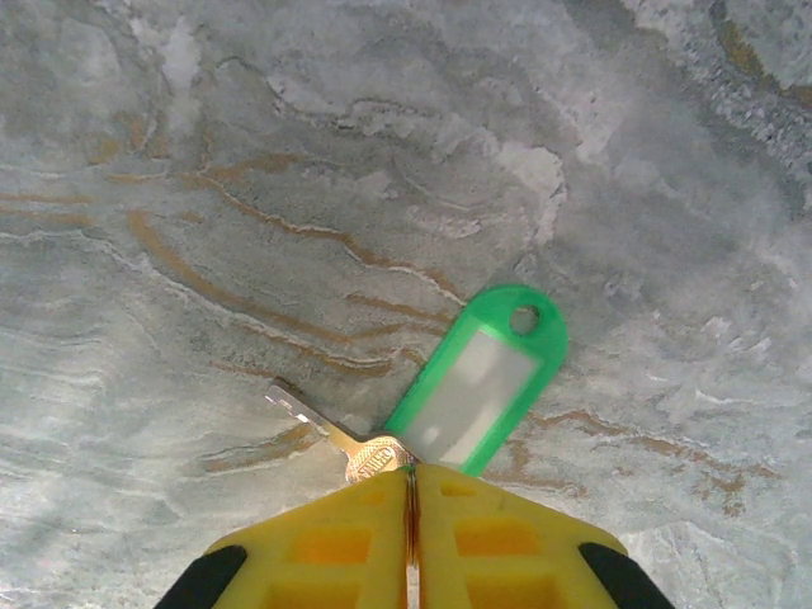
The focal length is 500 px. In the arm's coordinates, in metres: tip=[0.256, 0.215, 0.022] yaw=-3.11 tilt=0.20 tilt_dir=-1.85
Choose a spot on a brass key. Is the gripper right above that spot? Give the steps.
Brass key: pixel (373, 456)
Where the gripper would land: (410, 467)
Gap right in the picture ≈ -0.008 m
Gap up in the picture ≈ 0.003 m
Picture right, in the arm's axes = (cos(yaw), sin(yaw)) = (cos(-3.11), sin(-3.11)) = (-1.000, -0.032)
Picture up, in the arm's axes = (-sin(yaw), cos(yaw)) = (0.032, -1.000)
Move = gap right × picture right + gap up × picture up = -0.008 × (-1.000, -0.032) + 0.003 × (0.032, -1.000) = (0.008, -0.003) m
New position = tip + move = (0.256, 0.215) + (0.008, -0.003) = (0.264, 0.212) m
Distance to move = √(0.008² + (-0.003)²) = 0.009 m
Lined up (within 0.02 m)? 0.009 < 0.02, so yes
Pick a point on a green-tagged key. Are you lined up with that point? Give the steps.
Green-tagged key: pixel (503, 349)
Where the gripper would land: (410, 467)
Gap right in the picture ≈ 0.018 m
Gap up in the picture ≈ 0.024 m
Picture right, in the arm's axes = (cos(yaw), sin(yaw)) = (cos(-3.11), sin(-3.11)) = (-1.000, -0.032)
Picture up, in the arm's axes = (-sin(yaw), cos(yaw)) = (0.032, -1.000)
Move = gap right × picture right + gap up × picture up = 0.018 × (-1.000, -0.032) + 0.024 × (0.032, -1.000) = (-0.017, -0.025) m
New position = tip + move = (0.256, 0.215) + (-0.017, -0.025) = (0.239, 0.190) m
Distance to move = √((-0.017)² + (-0.025)²) = 0.030 m
Lined up (within 0.02 m)? 0.030 ≥ 0.02, so no
